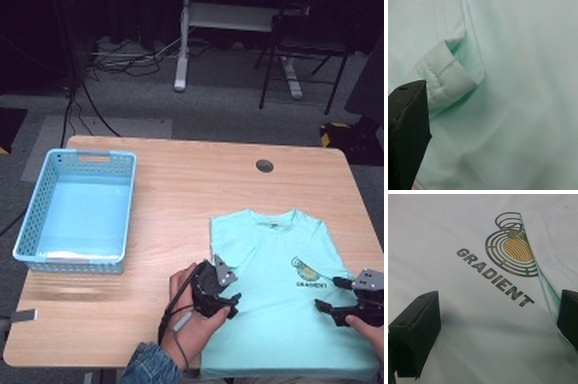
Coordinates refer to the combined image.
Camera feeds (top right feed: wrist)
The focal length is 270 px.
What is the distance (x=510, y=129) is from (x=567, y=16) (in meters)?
0.084

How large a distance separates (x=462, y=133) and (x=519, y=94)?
1.47 inches

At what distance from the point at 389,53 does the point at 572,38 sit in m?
0.110

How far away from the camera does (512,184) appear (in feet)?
0.408

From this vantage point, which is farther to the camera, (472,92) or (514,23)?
(514,23)

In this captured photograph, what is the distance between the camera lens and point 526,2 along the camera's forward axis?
0.575 ft

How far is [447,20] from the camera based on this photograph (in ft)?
0.553

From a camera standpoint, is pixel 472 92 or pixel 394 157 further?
pixel 472 92

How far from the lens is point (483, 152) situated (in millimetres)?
132

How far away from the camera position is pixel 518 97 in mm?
144

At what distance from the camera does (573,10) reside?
0.563ft

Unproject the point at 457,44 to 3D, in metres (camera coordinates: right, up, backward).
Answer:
(-0.015, 0.030, -0.160)

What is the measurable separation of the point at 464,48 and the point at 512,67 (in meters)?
0.030

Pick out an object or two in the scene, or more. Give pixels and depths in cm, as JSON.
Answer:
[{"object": "folded-in sleeve", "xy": [448, 72], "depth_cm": 12.0}]

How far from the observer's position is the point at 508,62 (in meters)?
0.155

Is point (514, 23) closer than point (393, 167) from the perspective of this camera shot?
No

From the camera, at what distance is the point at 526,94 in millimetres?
145

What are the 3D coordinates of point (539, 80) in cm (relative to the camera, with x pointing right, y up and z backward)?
(3.1, 0.8, -14.9)
